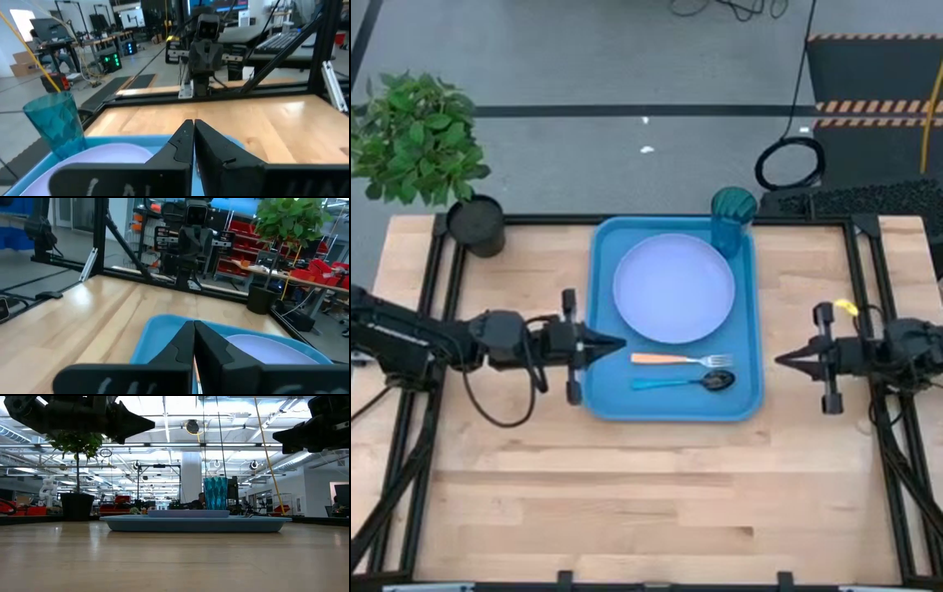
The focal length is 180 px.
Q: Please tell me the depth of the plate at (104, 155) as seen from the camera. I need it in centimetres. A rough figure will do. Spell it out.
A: thirty-nine centimetres
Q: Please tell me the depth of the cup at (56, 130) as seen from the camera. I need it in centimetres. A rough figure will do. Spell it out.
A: thirty-six centimetres
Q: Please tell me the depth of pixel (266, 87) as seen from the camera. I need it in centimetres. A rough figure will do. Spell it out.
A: sixty-two centimetres
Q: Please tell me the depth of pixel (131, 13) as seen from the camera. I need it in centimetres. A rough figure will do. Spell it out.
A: five hundred forty-four centimetres
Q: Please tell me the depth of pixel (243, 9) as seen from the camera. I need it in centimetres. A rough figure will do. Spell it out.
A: one hundred twenty-five centimetres
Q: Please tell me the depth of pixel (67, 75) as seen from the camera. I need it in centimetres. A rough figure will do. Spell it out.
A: four hundred fifteen centimetres
